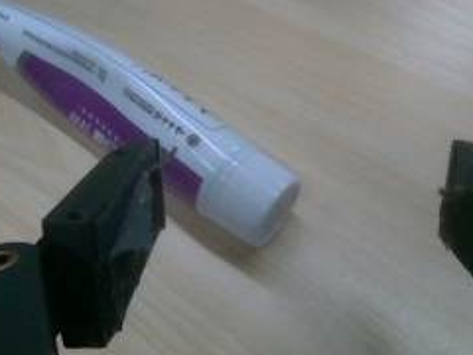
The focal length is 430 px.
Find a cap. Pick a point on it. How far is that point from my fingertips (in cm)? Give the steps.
Where the fingertips would meet: pixel (296, 169), depth ~ 11.2 cm
Cap: pixel (261, 200), depth ~ 13.2 cm
Forward = object depth - fingertip depth = 13.2 - 11.2 = 2.0 cm
Right of the fingertips ~ -0.9 cm
Down from the fingertips ~ 1.1 cm
Distance = sqrt(forward**2 + right**2 + down**2) = sqrt(2.0**2 + (-0.9)**2 + 1.1**2) = 2.5 cm
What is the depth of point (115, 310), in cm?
7.2
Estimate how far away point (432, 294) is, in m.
0.140
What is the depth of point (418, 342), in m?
0.132
